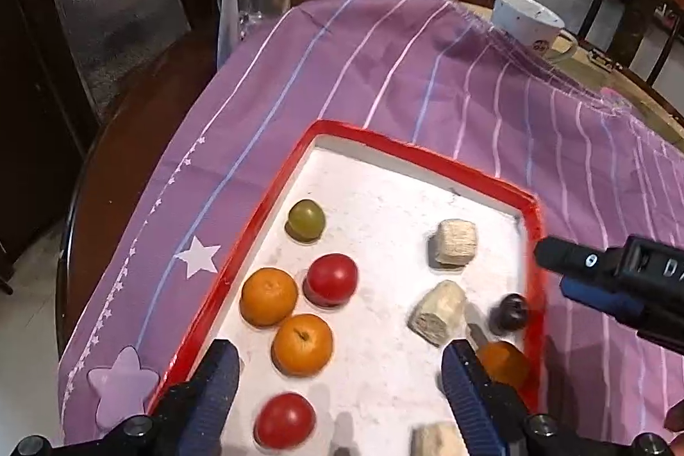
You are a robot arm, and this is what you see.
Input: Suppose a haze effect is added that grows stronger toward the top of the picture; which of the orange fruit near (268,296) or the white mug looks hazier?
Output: the white mug
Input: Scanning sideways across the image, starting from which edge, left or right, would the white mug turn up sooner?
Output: right
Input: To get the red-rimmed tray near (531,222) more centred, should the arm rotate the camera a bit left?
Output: no
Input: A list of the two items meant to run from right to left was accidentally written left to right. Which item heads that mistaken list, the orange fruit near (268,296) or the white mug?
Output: the orange fruit
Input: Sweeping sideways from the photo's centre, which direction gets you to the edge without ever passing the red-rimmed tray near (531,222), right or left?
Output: left
